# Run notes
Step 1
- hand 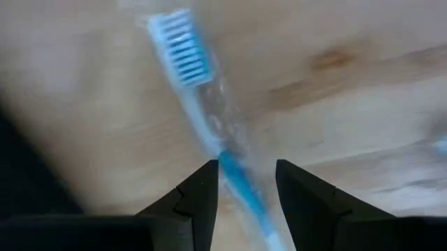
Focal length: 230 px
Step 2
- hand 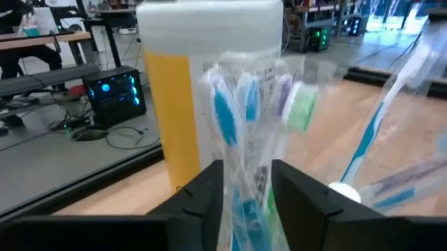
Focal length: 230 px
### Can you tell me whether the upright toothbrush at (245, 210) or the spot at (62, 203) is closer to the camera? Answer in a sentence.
Comparing the upright toothbrush at (245, 210) and the spot at (62, 203), the smaller distance from the camera belongs to the upright toothbrush at (245, 210).

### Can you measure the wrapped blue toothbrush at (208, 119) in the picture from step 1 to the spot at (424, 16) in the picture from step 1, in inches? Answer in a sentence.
The distance of the wrapped blue toothbrush at (208, 119) in the picture from step 1 from the spot at (424, 16) in the picture from step 1 is about 3.9 inches.

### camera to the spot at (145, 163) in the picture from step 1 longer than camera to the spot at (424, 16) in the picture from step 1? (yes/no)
Yes.

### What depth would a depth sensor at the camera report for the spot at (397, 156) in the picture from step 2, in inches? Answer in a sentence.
The spot at (397, 156) in the picture from step 2 has a depth from the camera of 13.2 inches.

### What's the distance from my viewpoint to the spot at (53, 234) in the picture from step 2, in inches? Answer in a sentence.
The spot at (53, 234) in the picture from step 2 is at a depth of 1.4 inches.

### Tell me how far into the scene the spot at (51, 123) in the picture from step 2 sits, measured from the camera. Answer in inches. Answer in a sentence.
The spot at (51, 123) in the picture from step 2 is at a depth of 90.0 inches.

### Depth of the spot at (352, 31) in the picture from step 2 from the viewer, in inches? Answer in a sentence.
From where the picture was taken, the spot at (352, 31) in the picture from step 2 is about 201.0 inches away.

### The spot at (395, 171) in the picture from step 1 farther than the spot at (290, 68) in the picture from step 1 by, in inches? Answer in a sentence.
Measured from the camera, the spot at (395, 171) in the picture from step 1 sits behind the spot at (290, 68) in the picture from step 1 by 0.8 inches.

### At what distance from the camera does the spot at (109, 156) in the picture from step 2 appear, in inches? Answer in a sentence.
The camera is separated from the spot at (109, 156) in the picture from step 2 by 70.7 inches.

